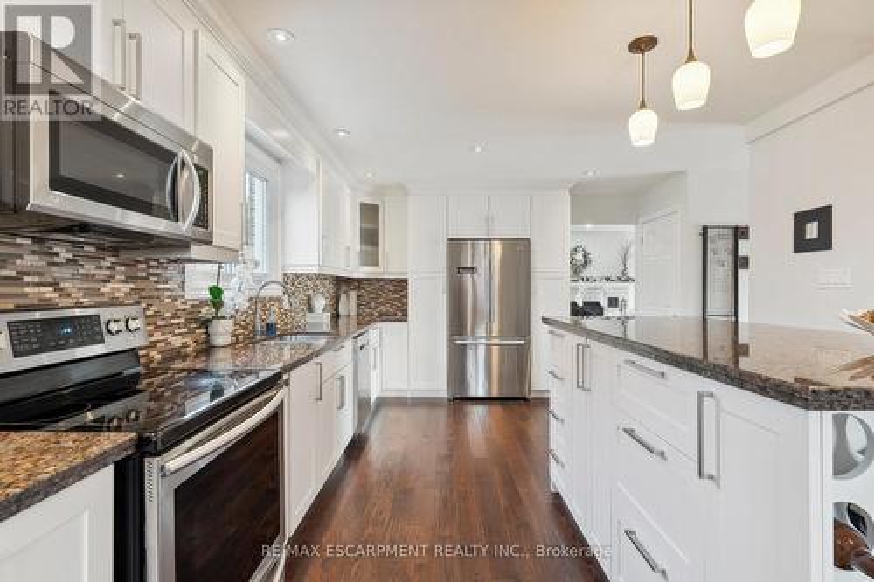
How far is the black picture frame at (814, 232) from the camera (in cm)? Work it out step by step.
Opposite edges: (813, 207), (813, 252)
Real size ≈ 28.5 cm
Apparent size = 252 − 207 = 45 px
Focal length ≈ 440 px
Distance from the camera = focal length × real size / apparent size = 440 × 28.5 / 45 = 278.7 cm
